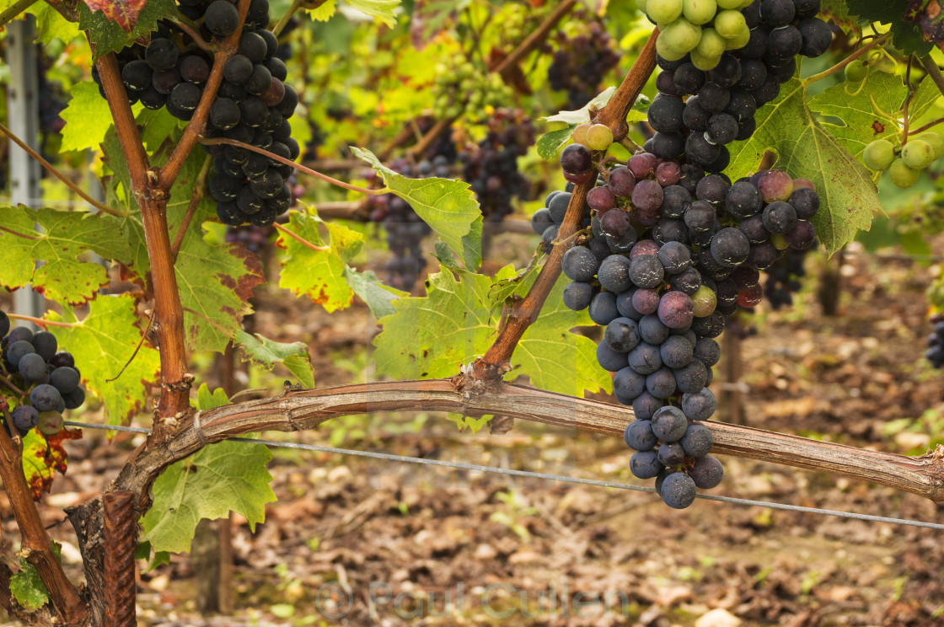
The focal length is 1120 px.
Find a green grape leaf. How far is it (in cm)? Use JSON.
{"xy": [472, 334], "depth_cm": 50.8}
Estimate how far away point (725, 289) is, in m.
0.424
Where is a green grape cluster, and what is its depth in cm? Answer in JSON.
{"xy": [466, 88], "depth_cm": 87.0}
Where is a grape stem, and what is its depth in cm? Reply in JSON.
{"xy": [567, 229], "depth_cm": 43.7}
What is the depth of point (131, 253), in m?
0.529
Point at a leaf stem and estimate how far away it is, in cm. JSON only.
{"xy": [295, 165], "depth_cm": 47.4}
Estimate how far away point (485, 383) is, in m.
0.447
